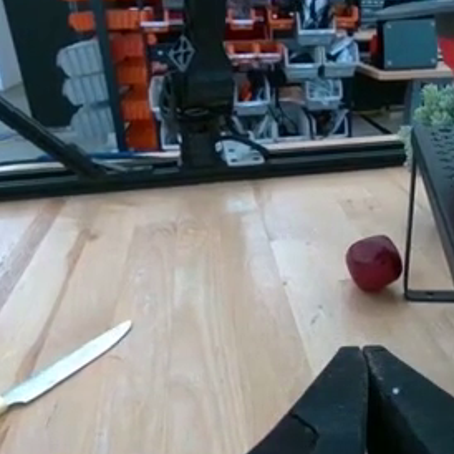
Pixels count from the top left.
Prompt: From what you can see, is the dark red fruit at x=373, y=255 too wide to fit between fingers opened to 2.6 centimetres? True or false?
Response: True.

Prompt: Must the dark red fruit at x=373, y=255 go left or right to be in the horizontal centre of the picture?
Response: left

